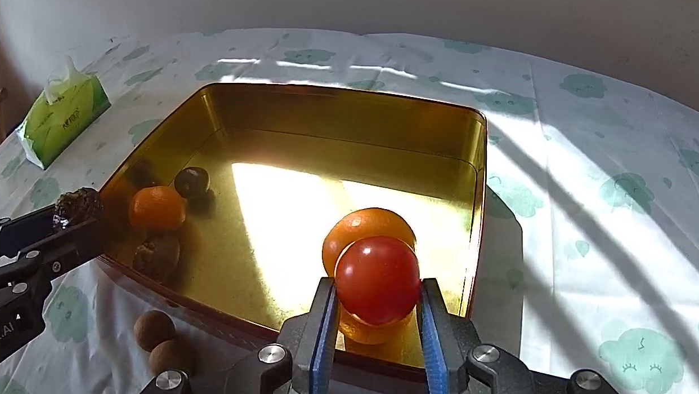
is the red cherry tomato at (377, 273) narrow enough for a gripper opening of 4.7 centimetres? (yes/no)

Yes.

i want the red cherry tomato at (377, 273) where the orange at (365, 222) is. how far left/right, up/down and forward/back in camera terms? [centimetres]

left 0.5 / up 1.3 / forward 3.9

